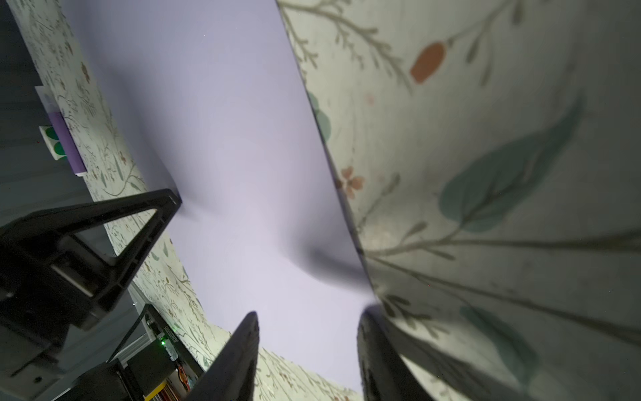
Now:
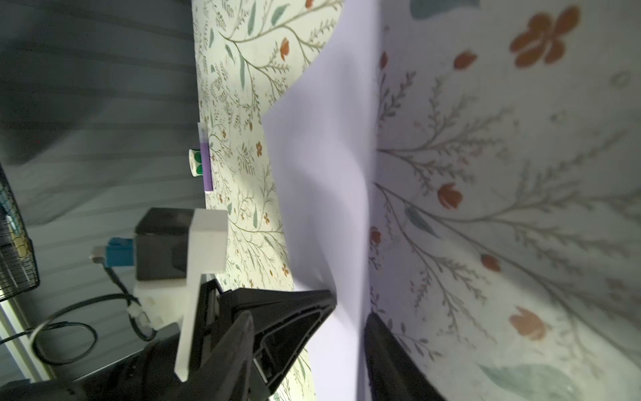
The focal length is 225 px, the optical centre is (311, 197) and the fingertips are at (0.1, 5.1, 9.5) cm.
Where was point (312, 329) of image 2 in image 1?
[153, 231]
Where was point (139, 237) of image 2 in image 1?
out of view
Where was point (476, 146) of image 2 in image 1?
out of view
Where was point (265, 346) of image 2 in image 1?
[72, 248]
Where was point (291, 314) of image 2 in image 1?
[108, 212]
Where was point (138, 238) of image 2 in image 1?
out of view
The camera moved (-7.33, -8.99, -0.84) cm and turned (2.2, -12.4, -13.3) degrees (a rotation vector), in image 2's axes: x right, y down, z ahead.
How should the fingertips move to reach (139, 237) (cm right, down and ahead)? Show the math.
Same point in image 1: out of view, so can't triangulate
Depth ≈ 11.2 cm
Right of the camera = (x - centre x) · depth / focal length = (139 - 311) · 11.2 / 225 = -8.6 cm
Down from the camera = (y - centre y) · depth / focal length = (237 - 197) · 11.2 / 225 = 2.0 cm
Offset = (right, down, depth) - fingertips = (-8.6, 2.0, 11.2) - (0.1, 5.1, 9.5) = (-8.7, -3.1, 1.7) cm
Between the fingers? no
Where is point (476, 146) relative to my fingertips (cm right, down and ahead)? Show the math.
Same point in image 1: out of view, so can't triangulate
Depth ≈ 9.7 cm
Right of the camera ≈ 7.2 cm
Down from the camera ≈ -2.0 cm
Offset = (right, down, depth) - fingertips = (7.2, -2.0, 9.7) - (0.1, 5.1, 9.5) = (7.1, -7.1, 0.2) cm
Between the fingers? no
